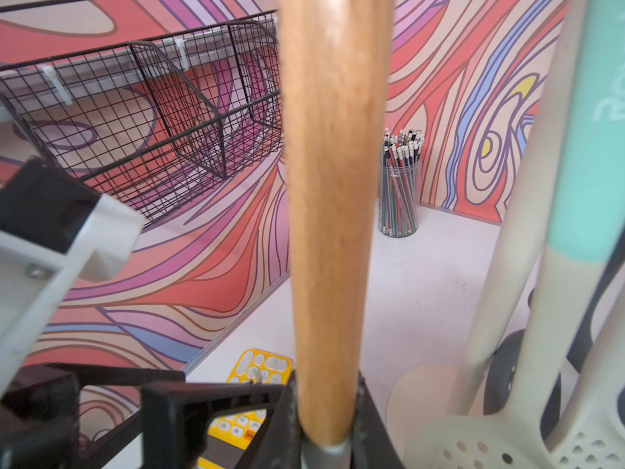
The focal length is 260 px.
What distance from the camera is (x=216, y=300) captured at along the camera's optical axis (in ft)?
1.626

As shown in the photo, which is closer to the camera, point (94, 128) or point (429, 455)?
point (429, 455)

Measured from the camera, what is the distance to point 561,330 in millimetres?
88

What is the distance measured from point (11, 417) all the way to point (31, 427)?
13 millimetres

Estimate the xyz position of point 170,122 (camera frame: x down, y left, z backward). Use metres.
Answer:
(-0.134, 0.180, -0.344)

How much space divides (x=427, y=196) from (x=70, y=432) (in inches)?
26.68

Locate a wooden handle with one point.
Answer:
[329, 203]

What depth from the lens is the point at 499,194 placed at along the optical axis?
0.523 m

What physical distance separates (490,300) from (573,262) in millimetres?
90

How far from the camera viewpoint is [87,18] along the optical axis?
0.907 ft

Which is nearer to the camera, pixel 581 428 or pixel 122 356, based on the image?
pixel 581 428

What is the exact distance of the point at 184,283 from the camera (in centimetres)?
44.2

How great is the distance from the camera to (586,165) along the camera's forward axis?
63 mm

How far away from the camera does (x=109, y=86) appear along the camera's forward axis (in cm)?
28.4

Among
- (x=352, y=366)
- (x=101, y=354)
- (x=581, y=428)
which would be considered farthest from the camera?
(x=101, y=354)

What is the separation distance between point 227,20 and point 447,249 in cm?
50.4

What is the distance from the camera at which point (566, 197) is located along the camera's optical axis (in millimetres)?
70

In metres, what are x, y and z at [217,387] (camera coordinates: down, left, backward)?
(0.057, 0.038, -0.107)
